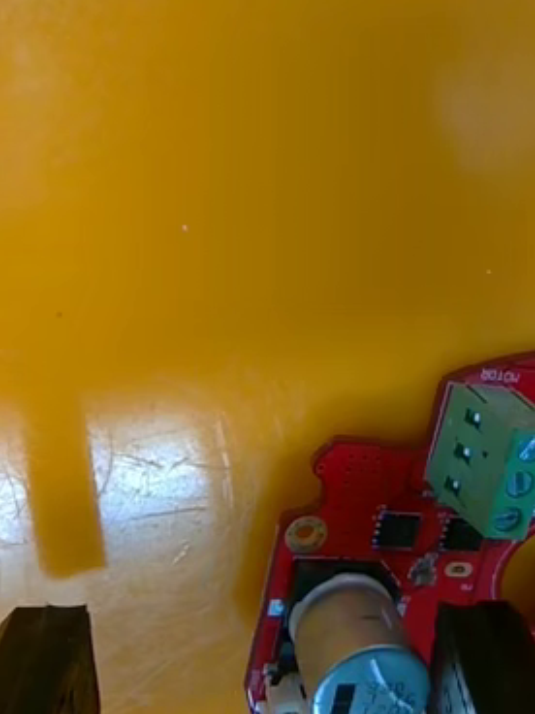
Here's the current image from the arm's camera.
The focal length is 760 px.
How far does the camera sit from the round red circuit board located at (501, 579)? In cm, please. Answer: 12.4 cm
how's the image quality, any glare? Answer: A bit soft, with bright glare at lower left.
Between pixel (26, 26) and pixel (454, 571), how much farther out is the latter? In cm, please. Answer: 4.1 cm
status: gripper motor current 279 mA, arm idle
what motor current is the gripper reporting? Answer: 279 mA
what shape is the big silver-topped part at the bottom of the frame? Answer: It's a cylinder with a flat round end.
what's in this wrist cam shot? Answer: A red circuit board with a green terminal block and a cylindrical component sits at the lower right on a shiny, scratched yellow-orange surface, with dark gripper fingertips at the bottom corners.
